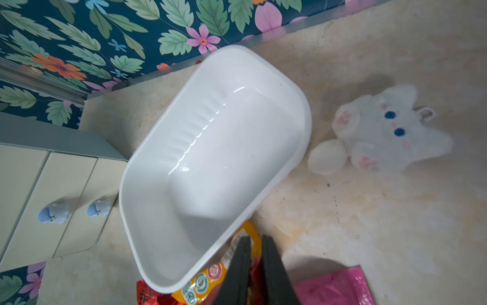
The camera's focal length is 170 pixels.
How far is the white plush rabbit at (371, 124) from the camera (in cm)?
14.3
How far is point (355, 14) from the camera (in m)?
0.216
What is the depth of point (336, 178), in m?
0.186
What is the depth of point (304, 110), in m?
0.142
